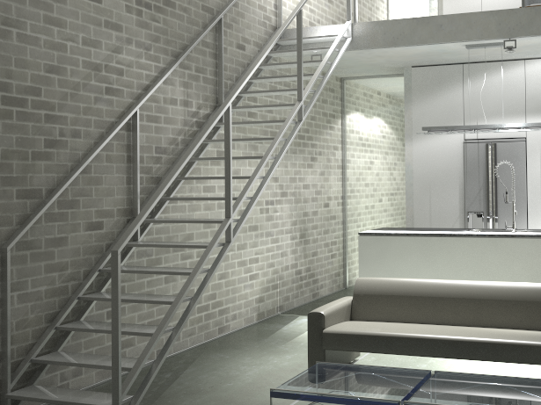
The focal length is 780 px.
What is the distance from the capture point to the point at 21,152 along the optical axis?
5.35 metres

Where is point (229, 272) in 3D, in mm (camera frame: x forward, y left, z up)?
(7981, 413, -708)

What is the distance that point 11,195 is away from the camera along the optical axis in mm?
5272

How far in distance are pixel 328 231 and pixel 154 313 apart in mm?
4162

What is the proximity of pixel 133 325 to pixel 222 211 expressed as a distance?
2.47m

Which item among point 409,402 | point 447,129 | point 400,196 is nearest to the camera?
point 409,402

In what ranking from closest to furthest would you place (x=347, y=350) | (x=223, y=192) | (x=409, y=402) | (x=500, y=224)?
(x=409, y=402), (x=347, y=350), (x=223, y=192), (x=500, y=224)

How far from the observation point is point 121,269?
596 cm

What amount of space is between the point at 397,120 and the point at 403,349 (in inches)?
218

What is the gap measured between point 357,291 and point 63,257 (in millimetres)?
2352

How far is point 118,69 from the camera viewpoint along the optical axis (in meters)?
6.30

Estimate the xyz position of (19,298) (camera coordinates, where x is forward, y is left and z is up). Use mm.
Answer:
(5354, 1661, -633)

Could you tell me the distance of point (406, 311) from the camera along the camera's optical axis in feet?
20.5

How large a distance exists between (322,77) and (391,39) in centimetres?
107

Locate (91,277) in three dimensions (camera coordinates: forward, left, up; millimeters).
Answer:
(5924, 1318, -550)

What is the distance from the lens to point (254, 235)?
850 cm

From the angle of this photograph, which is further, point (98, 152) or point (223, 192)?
point (223, 192)

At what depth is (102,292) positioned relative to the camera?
5.96 meters

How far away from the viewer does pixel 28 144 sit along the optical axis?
5404mm

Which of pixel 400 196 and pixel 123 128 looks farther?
pixel 400 196

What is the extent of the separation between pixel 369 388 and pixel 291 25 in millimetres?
5682

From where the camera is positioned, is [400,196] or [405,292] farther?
[400,196]

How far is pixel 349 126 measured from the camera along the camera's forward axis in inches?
431
